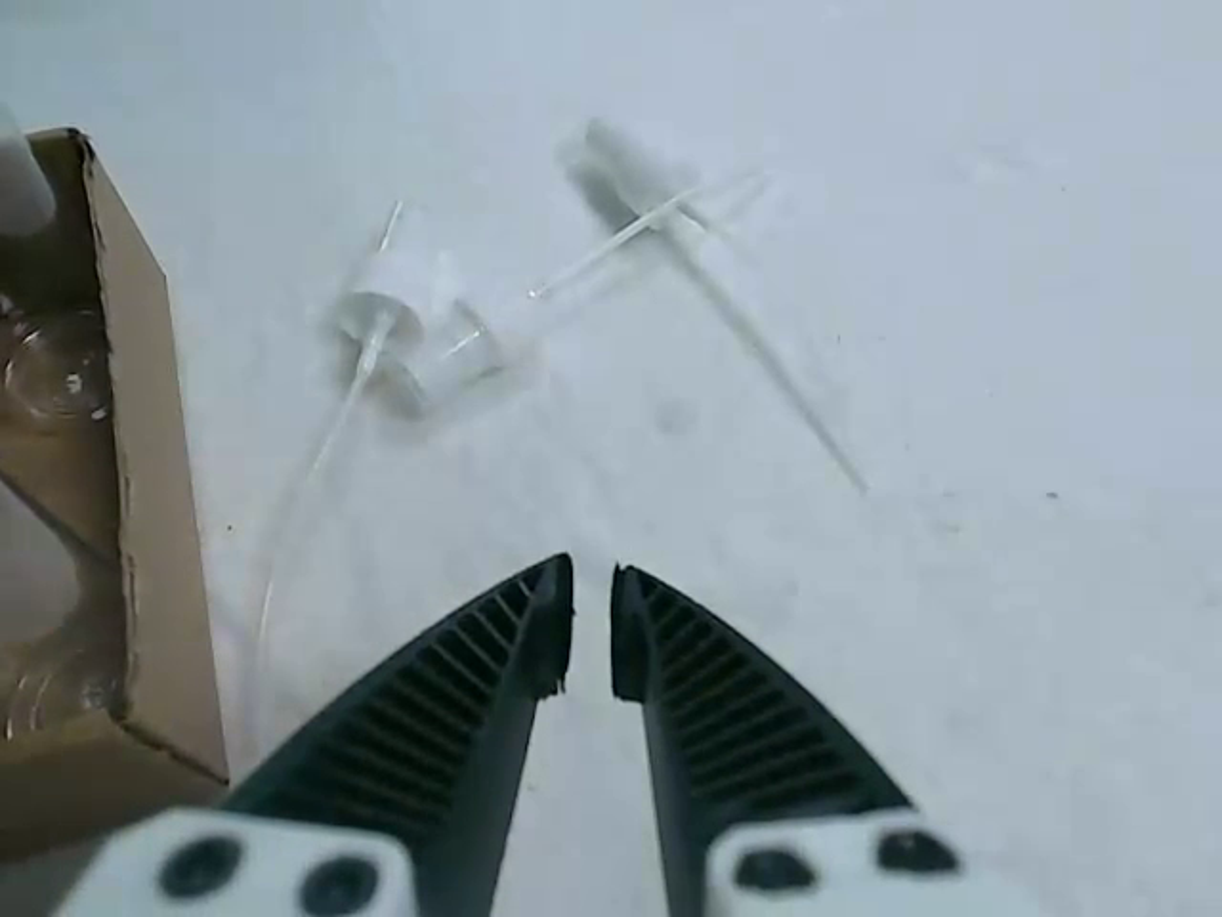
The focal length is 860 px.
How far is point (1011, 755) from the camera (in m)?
0.20
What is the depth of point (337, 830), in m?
0.08
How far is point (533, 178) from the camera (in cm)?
28.9
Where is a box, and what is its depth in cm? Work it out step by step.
Pixel: (144, 440)
Edge pixels: (114, 190), (114, 826)
Span in pixels = 826 - 190 = 636 px
Real span ≈ 15.7 cm
Distance = focal length · real span / span in pixels = 860 · 15.7 / 636 = 21.2 cm
